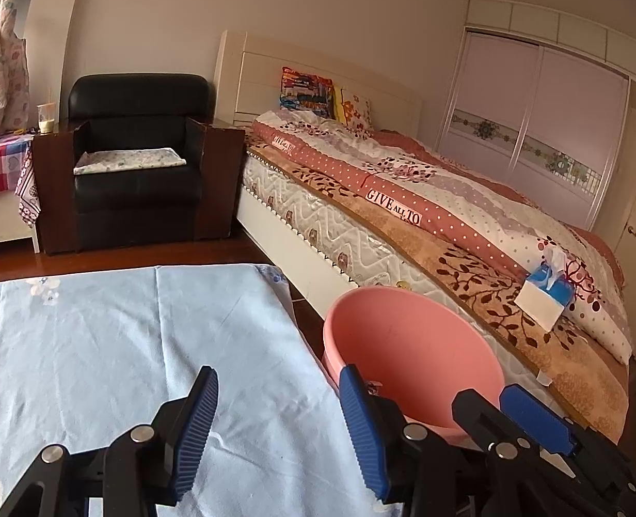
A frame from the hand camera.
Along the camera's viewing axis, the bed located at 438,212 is 72.7 cm out.
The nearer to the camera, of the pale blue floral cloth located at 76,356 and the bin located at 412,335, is the pale blue floral cloth.
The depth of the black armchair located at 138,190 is 113.1 cm.
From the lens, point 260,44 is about 164.4 cm away.
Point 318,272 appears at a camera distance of 102.2 cm.
